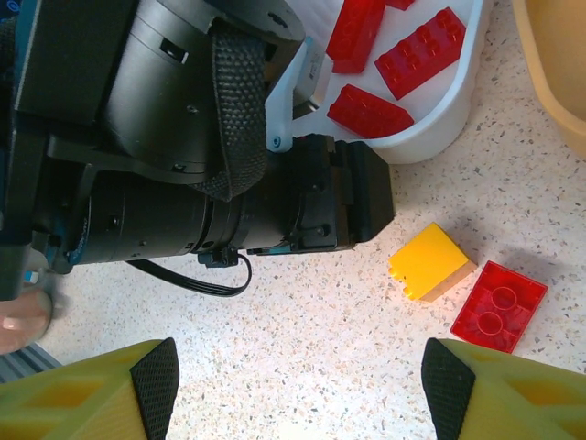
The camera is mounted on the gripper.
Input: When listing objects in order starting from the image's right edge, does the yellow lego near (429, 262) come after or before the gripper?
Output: before
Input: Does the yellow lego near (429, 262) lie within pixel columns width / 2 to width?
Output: yes
